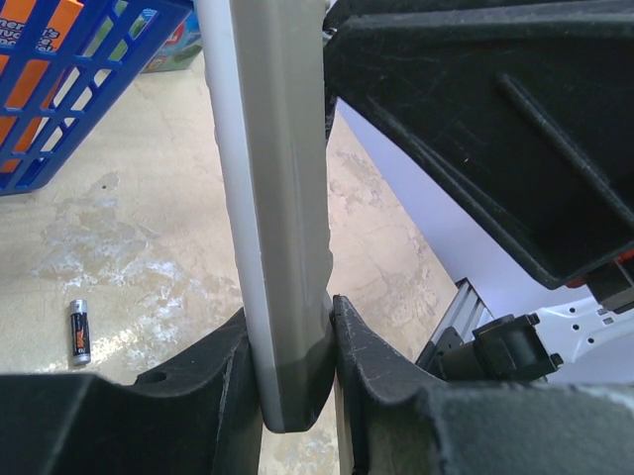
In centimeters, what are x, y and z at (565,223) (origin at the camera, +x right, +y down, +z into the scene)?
(6.2, -0.5, 9.9)

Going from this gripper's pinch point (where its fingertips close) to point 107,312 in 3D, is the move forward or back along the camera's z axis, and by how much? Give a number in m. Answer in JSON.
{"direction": "forward", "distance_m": 0.125}

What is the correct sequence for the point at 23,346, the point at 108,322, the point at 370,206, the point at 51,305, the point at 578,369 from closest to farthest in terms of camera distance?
the point at 23,346
the point at 51,305
the point at 108,322
the point at 370,206
the point at 578,369

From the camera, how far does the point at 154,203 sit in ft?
1.147

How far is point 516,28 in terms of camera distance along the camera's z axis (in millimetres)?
73

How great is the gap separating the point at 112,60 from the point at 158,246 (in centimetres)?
16.8

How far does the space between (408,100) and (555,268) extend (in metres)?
0.059

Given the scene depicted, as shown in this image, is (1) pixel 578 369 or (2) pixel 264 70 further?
(1) pixel 578 369

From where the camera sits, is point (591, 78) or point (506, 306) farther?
point (506, 306)

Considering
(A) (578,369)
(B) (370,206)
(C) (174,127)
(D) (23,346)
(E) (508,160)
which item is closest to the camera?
(E) (508,160)

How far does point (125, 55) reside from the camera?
0.649 ft

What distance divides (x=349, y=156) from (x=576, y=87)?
63.7 cm

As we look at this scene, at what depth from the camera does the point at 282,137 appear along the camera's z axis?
7.2 cm

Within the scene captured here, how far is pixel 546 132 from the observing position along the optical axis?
84 millimetres

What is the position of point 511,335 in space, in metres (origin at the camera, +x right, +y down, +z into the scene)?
(0.220, 0.112, 0.448)

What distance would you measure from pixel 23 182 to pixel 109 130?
117mm

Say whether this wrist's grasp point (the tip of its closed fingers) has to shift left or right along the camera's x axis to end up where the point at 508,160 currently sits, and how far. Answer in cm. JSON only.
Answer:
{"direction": "right", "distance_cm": 5.2}

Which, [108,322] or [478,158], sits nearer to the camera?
[478,158]

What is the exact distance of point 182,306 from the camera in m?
0.318

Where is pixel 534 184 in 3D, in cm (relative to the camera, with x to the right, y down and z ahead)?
(5.2, -1.4, 9.4)

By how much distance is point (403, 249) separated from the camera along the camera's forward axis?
667mm

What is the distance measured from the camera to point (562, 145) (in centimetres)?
8.6

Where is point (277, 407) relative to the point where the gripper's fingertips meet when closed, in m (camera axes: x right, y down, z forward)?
(-0.004, 0.019, -0.049)

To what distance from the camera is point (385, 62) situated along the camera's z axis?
0.251ft

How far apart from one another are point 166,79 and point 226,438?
47.1 cm

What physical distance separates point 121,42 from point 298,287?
18.8 centimetres

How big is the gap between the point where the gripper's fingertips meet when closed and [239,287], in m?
0.233
